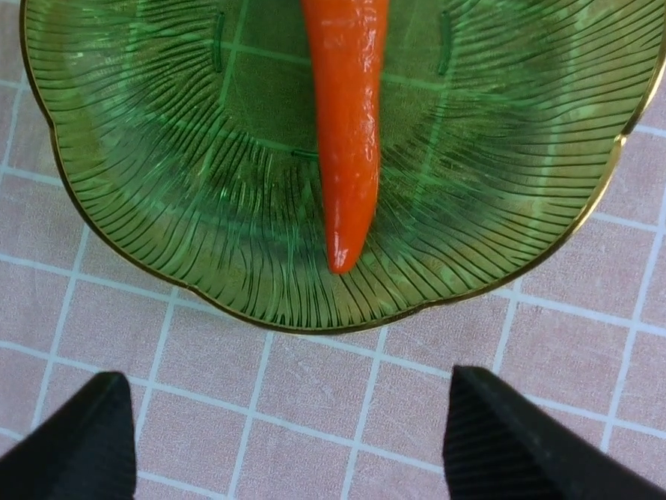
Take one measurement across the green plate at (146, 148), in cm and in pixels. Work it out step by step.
True size ≈ 22.2 cm
Edges: (53, 147), (621, 147)
Apparent size = 621 − 53 = 568 px
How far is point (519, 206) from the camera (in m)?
0.27
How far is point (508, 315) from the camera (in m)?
0.28
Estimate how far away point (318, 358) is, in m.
0.30
